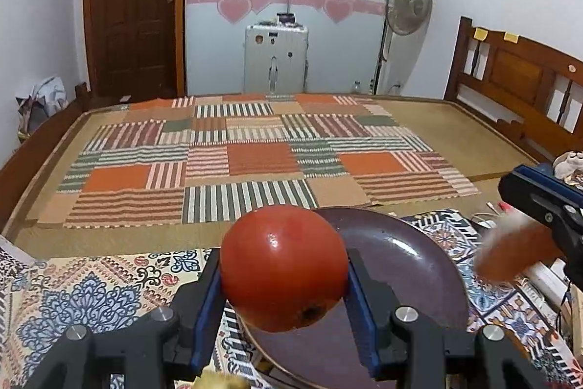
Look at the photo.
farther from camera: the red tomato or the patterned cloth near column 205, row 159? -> The patterned cloth
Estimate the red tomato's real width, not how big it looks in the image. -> 0.043 m
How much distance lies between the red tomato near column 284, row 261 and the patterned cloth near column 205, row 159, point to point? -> 0.740 m
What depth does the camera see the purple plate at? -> 0.186 m
